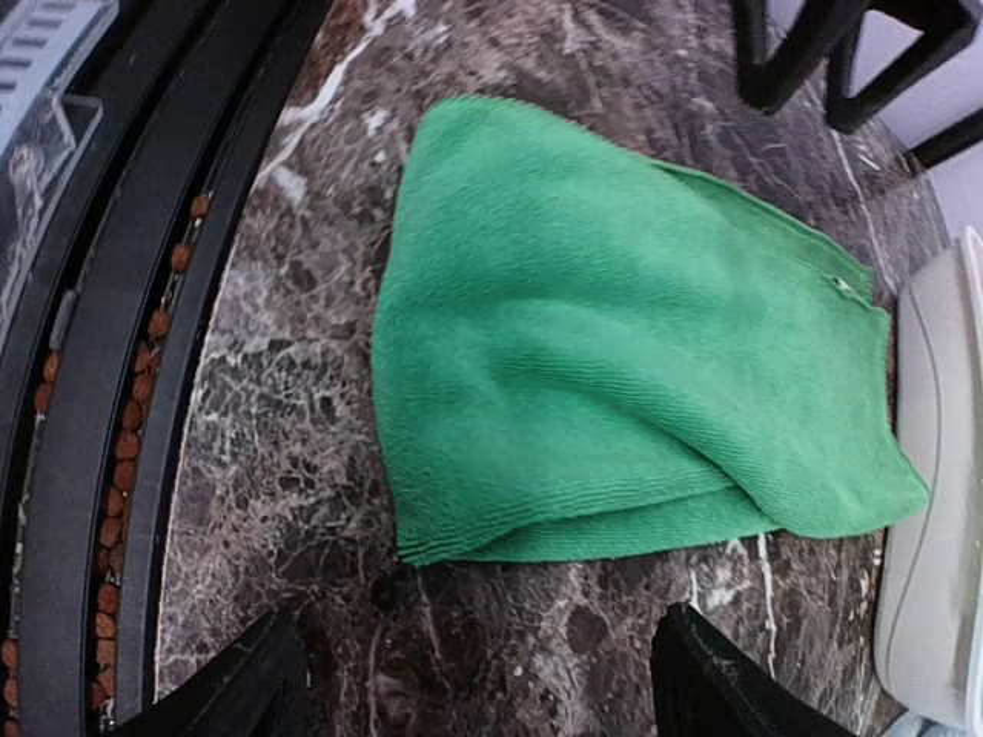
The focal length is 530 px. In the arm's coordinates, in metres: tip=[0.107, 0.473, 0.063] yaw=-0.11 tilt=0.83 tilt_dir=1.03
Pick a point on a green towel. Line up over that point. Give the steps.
Green towel: pixel (630, 361)
Spot straight below the gripper: (407, 602)
Gap right in the image ≈ 0.063 m
Gap up in the image ≈ 0.071 m
Image right, in the arm's axes = (cos(yaw), sin(yaw)) = (cos(-0.11), sin(-0.11)) = (0.994, -0.110)
Image up, in the arm's axes = (-sin(yaw), cos(yaw)) = (0.110, 0.994)
Move = gap right · image right + gap up · image up = 0.063 · (0.994, -0.110) + 0.071 · (0.110, 0.994) = (0.070, 0.064) m
Goal = tip + move = (0.107, 0.473) + (0.070, 0.064) = (0.177, 0.537) m
Length of the move = √(0.070² + 0.064²) = 0.095 m
Already lined up (within 0.02 m)? 0.095 ≥ 0.02, so no
